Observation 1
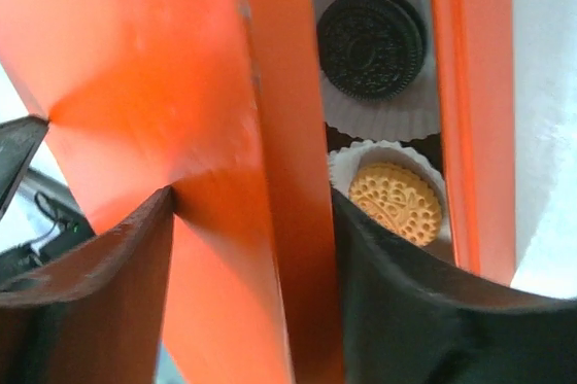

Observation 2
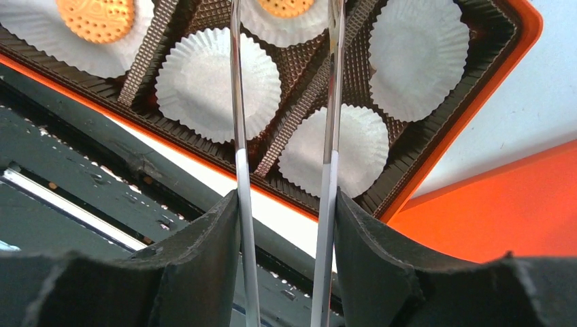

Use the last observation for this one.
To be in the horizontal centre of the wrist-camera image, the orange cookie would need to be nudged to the right.
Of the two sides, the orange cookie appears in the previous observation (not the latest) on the right.
